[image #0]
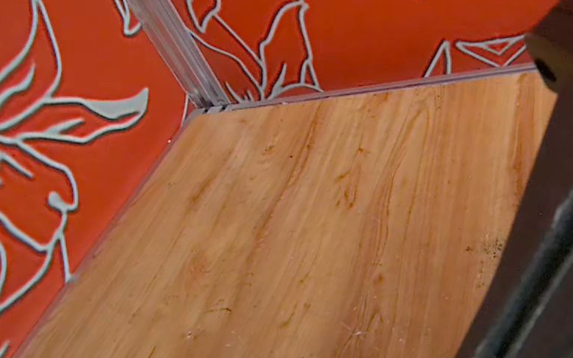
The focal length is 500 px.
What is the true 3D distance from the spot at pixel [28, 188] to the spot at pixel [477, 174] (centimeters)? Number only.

46.0

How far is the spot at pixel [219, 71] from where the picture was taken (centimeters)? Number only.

80.3

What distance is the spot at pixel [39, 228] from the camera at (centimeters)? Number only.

62.1

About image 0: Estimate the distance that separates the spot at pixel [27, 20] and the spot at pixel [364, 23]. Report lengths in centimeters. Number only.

36.0

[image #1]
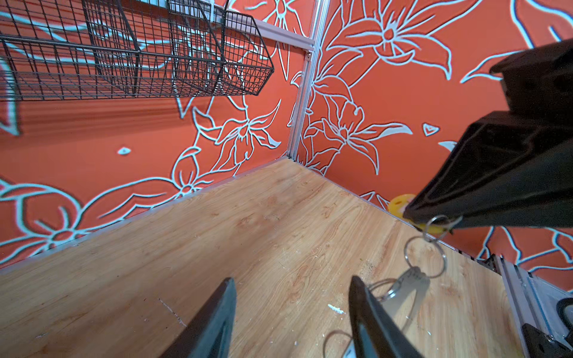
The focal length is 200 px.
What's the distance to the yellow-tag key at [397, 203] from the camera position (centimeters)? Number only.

15.1

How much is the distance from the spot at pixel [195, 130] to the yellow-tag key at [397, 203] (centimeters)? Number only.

48.9

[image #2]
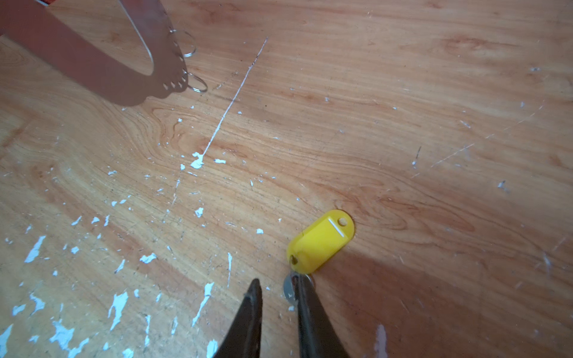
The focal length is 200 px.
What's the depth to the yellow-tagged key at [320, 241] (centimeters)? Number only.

12.9

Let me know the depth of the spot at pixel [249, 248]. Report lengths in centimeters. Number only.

13.7

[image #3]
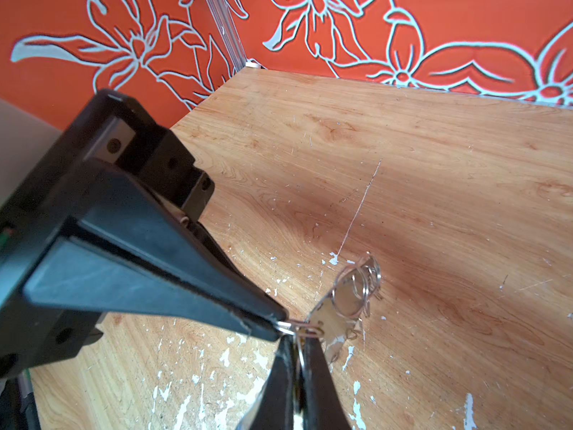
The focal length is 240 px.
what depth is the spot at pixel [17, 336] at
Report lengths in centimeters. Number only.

8.6

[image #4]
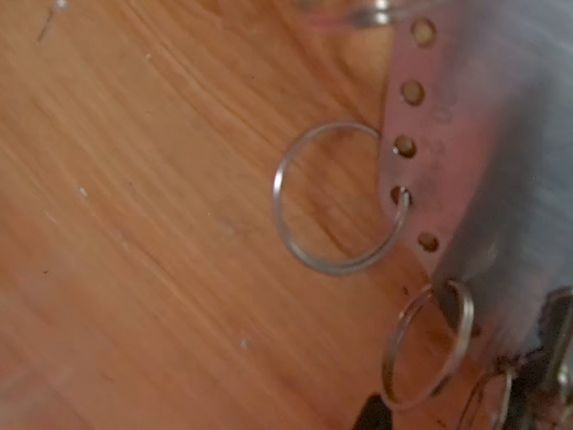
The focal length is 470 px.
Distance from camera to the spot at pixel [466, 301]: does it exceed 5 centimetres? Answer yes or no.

yes

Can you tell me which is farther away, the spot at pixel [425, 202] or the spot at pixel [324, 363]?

spot at pixel [324, 363]

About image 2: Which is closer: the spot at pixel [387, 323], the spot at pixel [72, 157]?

spot at pixel [387, 323]

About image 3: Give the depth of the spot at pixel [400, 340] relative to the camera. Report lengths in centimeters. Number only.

23.8

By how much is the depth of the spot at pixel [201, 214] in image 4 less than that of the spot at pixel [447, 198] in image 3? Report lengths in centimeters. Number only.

17.8

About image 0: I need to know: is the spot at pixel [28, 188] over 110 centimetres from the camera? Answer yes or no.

no

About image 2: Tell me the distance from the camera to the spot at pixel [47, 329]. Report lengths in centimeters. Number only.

13.2

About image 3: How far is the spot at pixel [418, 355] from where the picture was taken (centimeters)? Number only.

22.7

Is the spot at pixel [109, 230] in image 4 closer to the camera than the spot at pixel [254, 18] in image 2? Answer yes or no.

yes

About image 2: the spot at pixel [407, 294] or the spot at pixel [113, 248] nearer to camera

spot at pixel [407, 294]

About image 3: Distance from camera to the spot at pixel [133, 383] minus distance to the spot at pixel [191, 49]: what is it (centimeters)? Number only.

-36.6

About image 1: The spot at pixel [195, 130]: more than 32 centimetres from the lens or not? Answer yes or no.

yes

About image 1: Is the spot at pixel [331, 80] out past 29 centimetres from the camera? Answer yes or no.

yes

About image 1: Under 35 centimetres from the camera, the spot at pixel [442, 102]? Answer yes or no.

no

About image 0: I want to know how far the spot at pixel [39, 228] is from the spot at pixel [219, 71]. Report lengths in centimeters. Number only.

31.1

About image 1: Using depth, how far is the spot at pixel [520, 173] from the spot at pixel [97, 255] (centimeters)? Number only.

54.0

